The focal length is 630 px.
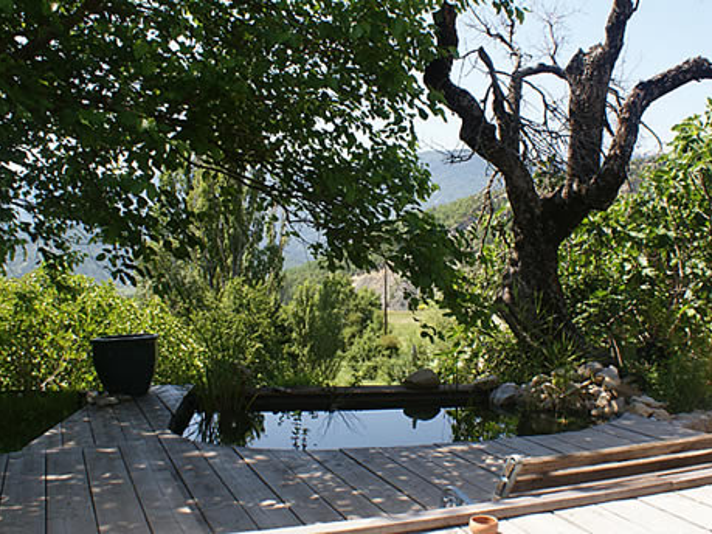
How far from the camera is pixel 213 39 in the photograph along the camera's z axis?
4317 mm

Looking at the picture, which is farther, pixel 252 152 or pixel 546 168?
pixel 546 168

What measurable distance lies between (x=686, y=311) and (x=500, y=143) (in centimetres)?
222

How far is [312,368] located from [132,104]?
15.7 ft

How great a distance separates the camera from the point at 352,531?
1871 millimetres

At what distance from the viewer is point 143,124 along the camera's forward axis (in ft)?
9.55

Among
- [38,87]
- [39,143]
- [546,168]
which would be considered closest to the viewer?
[38,87]

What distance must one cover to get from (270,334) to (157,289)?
3734mm

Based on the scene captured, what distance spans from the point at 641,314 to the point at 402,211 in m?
3.23

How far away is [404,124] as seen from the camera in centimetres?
453

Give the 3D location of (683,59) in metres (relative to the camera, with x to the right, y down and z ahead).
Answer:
(3.20, -2.03, 6.14)

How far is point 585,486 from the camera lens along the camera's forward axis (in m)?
2.33

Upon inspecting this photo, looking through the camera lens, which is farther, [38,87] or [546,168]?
[546,168]

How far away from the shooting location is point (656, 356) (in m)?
5.88

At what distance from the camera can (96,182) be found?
3.63 metres

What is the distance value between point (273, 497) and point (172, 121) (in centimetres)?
217

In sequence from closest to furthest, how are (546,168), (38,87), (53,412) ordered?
(38,87) < (53,412) < (546,168)

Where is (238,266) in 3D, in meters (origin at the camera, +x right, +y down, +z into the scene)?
(-1.98, -0.01, 10.67)

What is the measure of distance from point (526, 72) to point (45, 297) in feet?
16.5

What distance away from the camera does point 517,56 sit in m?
6.26

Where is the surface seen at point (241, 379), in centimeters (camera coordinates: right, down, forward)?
(-98, 97, 545)

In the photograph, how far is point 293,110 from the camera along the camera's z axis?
12.6 feet
